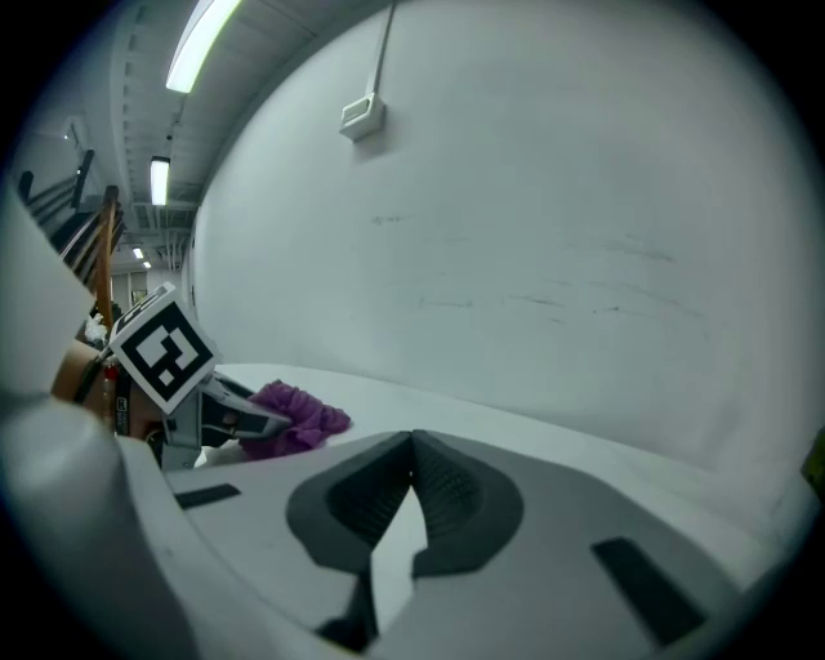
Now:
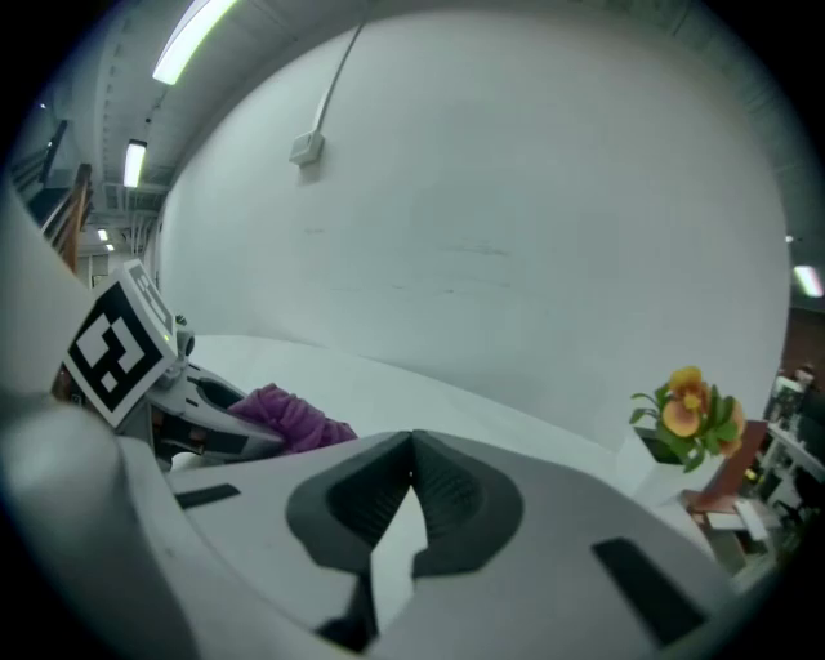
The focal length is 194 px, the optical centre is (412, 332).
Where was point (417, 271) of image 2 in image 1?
[572, 276]
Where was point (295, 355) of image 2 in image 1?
[376, 405]
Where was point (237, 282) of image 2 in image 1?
[276, 295]
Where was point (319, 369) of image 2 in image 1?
hidden
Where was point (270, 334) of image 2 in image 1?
[323, 362]
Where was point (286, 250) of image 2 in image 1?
[344, 248]
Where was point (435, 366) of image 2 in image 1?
[587, 414]
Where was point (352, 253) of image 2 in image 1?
[460, 247]
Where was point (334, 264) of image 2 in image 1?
[428, 265]
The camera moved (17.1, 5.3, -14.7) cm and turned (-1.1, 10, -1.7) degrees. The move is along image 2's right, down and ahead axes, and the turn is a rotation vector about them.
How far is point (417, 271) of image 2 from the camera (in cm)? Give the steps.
Same point in image 1: (572, 276)
Lens distortion: too large to triangulate
Depth ≈ 39.9 cm
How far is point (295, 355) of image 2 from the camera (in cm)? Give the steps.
Same point in image 1: (376, 405)
Lens distortion: too large to triangulate
Depth ≈ 43.0 cm
